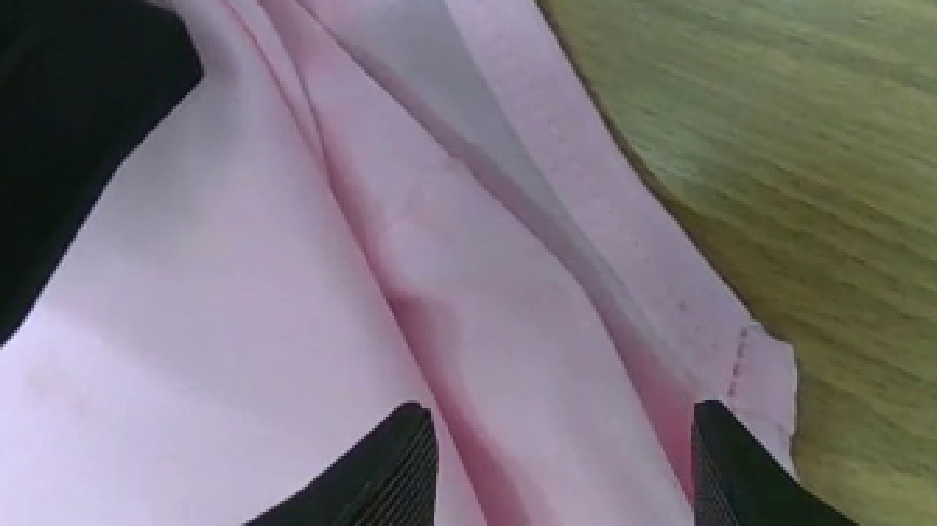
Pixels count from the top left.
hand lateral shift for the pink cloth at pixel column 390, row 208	1.2 in to the left
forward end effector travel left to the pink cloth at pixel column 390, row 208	2.1 in
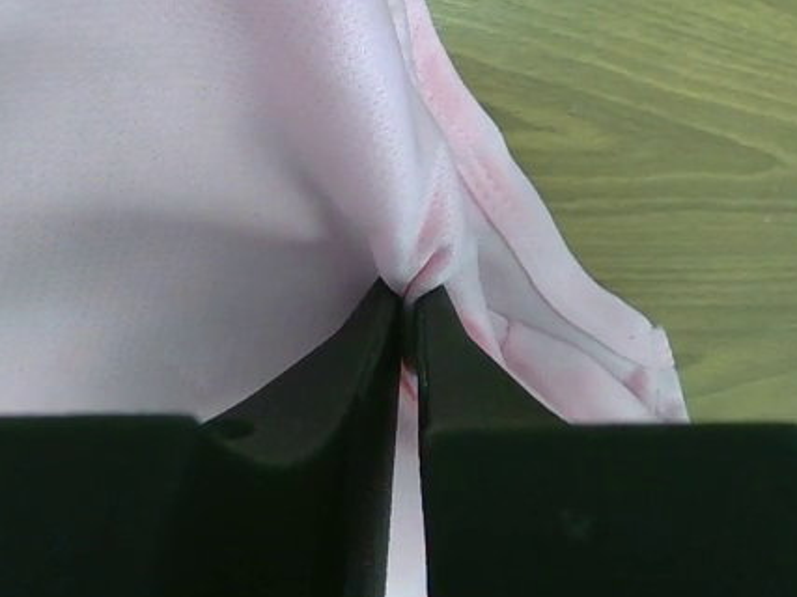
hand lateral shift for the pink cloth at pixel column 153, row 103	1.6 in to the left
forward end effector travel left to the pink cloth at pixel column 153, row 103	0.3 in
